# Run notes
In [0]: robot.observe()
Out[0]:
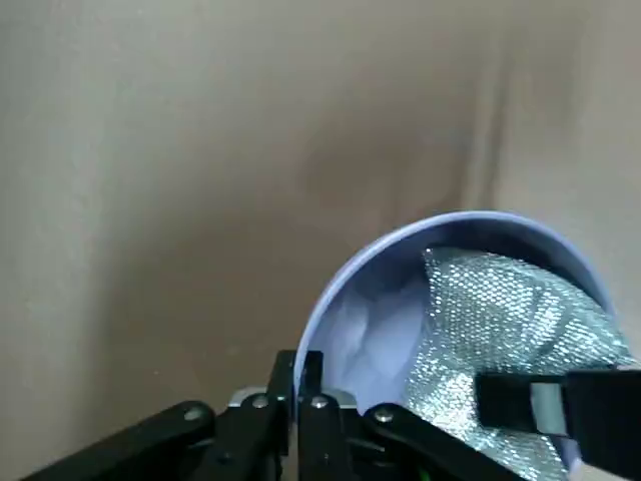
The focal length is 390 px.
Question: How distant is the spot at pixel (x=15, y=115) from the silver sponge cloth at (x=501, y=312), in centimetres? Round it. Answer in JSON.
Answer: {"answer_cm": 22}

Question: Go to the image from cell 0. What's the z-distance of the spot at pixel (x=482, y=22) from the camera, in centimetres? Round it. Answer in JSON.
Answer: {"answer_cm": 19}

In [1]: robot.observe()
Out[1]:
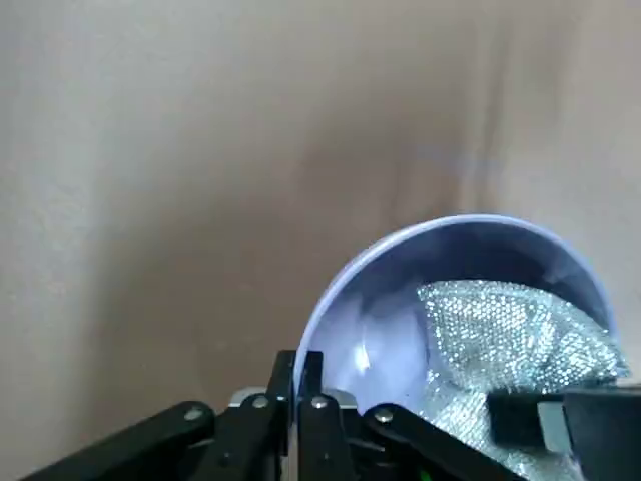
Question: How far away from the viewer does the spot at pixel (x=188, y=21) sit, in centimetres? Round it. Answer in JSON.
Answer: {"answer_cm": 17}

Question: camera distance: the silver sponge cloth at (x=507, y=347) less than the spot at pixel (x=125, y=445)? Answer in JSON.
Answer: {"answer": false}

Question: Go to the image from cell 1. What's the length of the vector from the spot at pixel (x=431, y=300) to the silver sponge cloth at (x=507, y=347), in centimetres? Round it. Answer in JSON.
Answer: {"answer_cm": 4}

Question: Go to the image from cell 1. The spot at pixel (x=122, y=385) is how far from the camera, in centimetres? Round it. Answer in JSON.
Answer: {"answer_cm": 18}

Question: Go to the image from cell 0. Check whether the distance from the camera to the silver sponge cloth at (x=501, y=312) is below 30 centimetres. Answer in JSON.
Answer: {"answer": true}

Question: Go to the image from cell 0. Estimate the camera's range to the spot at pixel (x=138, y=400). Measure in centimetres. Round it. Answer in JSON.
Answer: {"answer_cm": 19}

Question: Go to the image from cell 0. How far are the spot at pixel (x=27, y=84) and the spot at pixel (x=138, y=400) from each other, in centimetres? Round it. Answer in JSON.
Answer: {"answer_cm": 15}

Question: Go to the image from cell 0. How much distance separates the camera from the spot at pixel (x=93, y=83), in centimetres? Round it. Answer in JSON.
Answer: {"answer_cm": 17}

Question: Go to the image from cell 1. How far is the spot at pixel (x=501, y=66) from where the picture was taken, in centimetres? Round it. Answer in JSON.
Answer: {"answer_cm": 19}

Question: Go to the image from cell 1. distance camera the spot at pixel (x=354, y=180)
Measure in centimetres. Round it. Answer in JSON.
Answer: {"answer_cm": 19}

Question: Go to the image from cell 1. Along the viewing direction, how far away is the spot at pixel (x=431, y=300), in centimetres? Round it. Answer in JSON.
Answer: {"answer_cm": 17}

